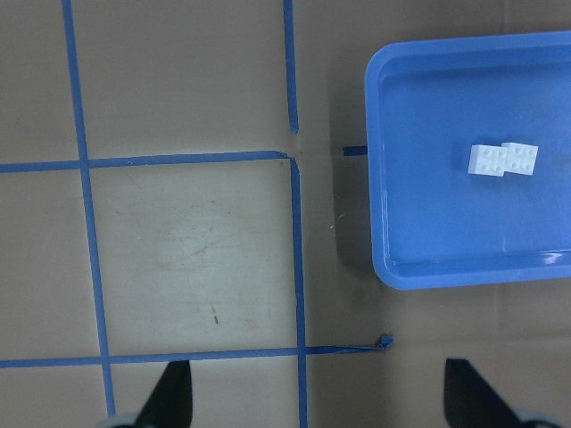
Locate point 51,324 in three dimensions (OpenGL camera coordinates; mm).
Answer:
(-286, -131, -500)

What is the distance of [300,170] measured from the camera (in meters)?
0.478

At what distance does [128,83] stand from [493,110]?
41.4 centimetres

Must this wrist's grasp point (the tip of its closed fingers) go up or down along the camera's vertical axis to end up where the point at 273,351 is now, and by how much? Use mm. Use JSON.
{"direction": "down", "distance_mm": 109}

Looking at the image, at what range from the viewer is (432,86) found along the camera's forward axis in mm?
465

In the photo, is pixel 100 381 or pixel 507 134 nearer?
pixel 507 134

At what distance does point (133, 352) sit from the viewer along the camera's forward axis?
50.6 cm

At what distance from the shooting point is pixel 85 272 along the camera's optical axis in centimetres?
49.1

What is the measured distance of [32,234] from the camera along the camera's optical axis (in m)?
0.485

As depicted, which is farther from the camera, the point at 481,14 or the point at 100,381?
the point at 100,381

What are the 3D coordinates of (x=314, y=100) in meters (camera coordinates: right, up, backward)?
(0.030, 0.131, -0.468)

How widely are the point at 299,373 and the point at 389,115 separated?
1.074 feet

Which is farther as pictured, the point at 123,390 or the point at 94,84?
the point at 123,390

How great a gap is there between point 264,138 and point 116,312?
274 mm

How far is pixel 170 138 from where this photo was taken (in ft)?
1.548

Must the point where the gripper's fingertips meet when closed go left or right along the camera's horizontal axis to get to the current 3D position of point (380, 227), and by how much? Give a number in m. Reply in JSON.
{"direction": "right", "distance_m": 0.089}

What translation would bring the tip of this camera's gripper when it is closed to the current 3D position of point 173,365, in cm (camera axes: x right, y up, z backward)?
(-5.1, 0.8, 2.2)

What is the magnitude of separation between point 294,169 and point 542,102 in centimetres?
29.1

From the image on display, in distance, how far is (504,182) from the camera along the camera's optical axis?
482mm

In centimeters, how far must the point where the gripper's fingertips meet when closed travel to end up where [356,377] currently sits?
38.8

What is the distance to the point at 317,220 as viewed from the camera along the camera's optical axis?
486mm

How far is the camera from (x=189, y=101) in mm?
466

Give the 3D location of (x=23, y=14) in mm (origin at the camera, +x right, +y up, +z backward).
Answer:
(-290, 221, -451)

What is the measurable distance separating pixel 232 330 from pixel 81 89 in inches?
12.91

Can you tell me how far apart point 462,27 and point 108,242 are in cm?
47.2
